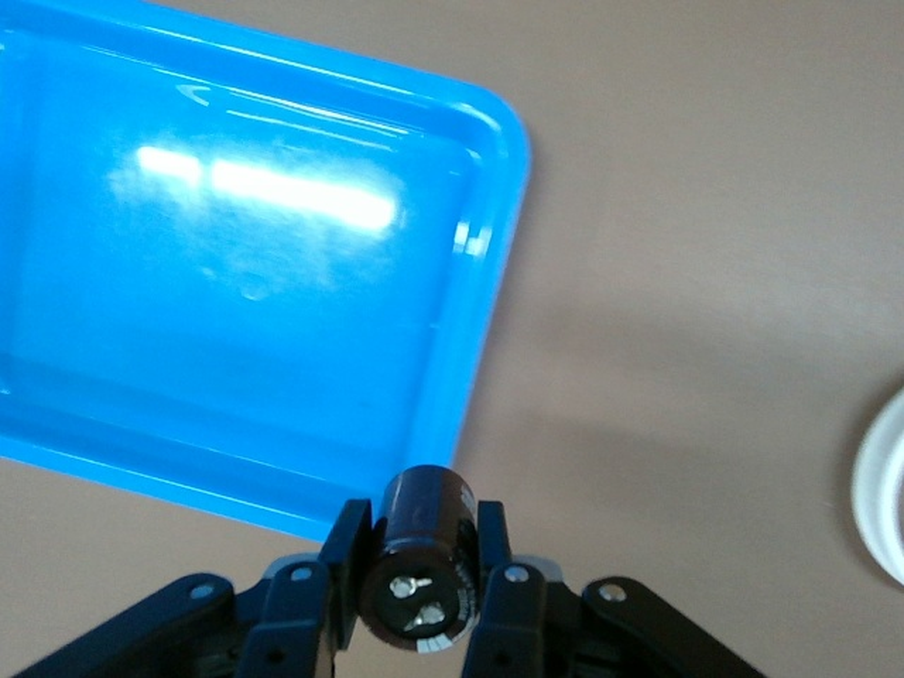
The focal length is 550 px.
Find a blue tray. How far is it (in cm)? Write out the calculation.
Position in the image: (259, 226)
Endpoints: (160, 497), (277, 36)
Size in pixels = √((277 - 160)² + (497 - 36)²) = 476 px
True size ≈ 26.2 cm
Distance from the camera = focal length · true size / size in pixels = 550 · 26.2 / 476 = 30.3 cm
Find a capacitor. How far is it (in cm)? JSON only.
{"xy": [418, 589], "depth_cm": 12.6}
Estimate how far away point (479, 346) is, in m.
0.305
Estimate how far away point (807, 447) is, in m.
0.328
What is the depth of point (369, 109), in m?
0.300
